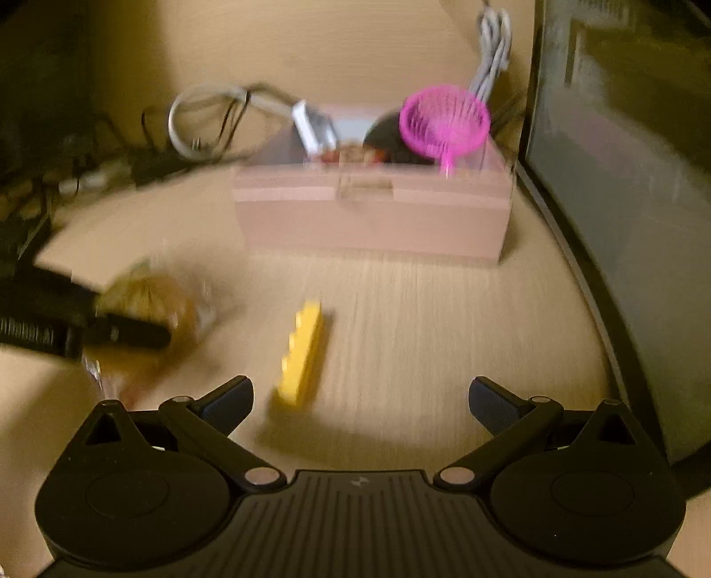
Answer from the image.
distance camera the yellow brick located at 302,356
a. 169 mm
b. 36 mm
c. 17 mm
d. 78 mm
a. 169 mm

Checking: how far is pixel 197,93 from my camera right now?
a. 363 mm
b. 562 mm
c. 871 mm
a. 363 mm

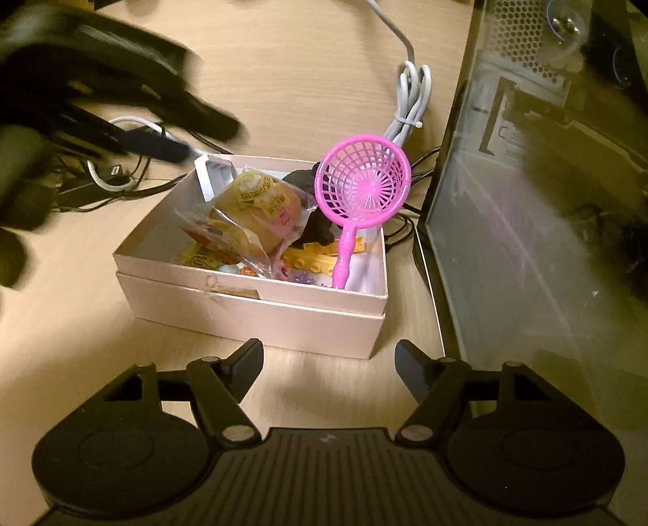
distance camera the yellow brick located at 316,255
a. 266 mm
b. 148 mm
a. 266 mm

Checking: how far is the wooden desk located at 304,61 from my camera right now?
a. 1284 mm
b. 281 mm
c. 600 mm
b. 281 mm

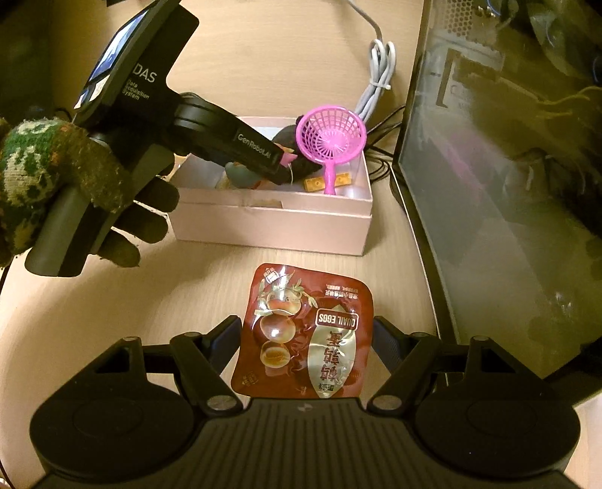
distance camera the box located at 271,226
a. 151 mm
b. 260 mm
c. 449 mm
b. 260 mm

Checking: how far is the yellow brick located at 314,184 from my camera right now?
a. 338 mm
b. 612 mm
a. 338 mm

